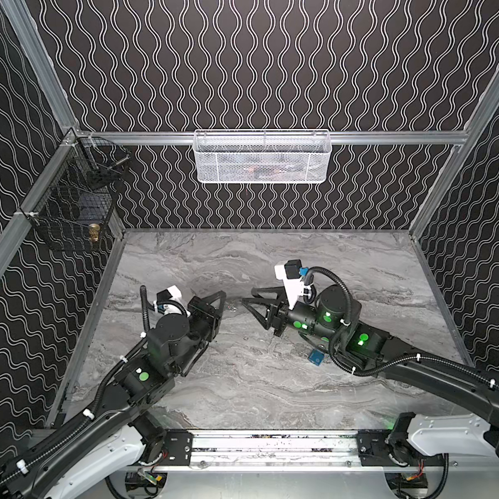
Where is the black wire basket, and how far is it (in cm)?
(72, 210), 94.3 cm
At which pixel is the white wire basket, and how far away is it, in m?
(260, 156), 0.615 m
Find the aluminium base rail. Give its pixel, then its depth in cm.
(186, 450), 75.4 cm
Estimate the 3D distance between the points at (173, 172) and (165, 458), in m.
0.85
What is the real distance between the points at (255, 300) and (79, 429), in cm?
35.7
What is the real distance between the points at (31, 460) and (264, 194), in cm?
95.0
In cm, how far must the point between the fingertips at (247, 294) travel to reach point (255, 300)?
4.6
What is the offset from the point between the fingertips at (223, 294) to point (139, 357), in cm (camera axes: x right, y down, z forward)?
-14.3, 10.2, -15.0
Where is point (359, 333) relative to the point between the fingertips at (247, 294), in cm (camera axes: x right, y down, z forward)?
21.1, 6.5, -8.8
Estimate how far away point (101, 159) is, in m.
1.01
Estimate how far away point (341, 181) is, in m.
1.10
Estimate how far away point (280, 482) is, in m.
0.72
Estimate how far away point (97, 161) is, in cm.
100.8
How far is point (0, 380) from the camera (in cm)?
67.5
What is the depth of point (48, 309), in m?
0.84
